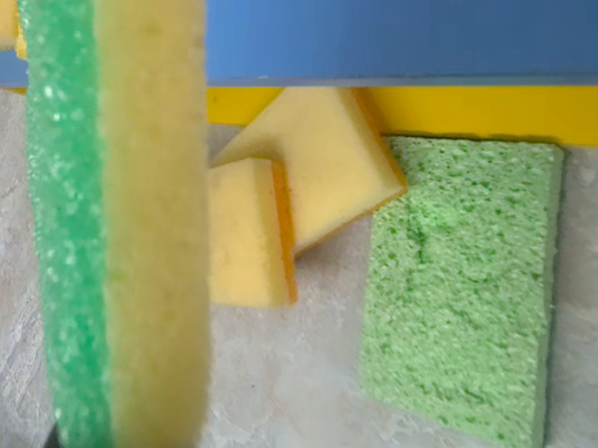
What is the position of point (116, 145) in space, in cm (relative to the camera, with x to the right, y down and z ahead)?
(-2.1, -0.8, 6.3)

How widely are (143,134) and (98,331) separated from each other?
0.023 m

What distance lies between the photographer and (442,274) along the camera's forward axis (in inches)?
11.40

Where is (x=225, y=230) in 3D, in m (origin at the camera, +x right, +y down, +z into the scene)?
(-0.041, 0.003, 0.314)

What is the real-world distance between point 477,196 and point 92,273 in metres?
0.236

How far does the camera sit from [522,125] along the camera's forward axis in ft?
0.924

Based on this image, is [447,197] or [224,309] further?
[224,309]

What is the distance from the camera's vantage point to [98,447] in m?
0.072

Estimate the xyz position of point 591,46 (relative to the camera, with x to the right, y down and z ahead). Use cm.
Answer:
(6.0, -3.7, 14.6)

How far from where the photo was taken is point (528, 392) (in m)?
0.272

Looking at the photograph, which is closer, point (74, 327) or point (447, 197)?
point (74, 327)

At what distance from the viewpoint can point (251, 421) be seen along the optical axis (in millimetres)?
360

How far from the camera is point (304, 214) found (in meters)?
0.308

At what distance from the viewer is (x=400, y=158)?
299 mm

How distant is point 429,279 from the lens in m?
0.294

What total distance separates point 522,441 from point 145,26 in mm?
253

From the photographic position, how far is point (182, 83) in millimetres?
64

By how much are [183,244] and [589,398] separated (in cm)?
25.0

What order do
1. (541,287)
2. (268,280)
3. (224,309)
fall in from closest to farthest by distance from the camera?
(541,287) < (268,280) < (224,309)

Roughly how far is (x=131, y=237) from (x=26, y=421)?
49.1 centimetres

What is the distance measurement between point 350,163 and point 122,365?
226 mm

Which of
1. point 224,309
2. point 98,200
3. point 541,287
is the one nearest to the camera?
point 98,200

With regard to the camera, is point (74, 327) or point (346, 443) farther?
point (346, 443)
